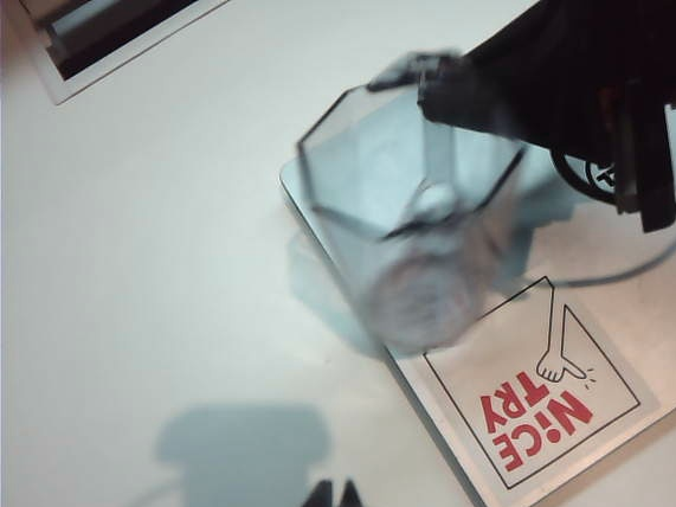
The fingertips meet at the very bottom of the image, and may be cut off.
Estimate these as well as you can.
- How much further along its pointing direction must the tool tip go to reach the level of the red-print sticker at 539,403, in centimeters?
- Estimated 14.1 cm.
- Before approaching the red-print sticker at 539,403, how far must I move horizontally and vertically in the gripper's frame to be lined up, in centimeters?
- It's 8.2 cm right and 10.1 cm down.
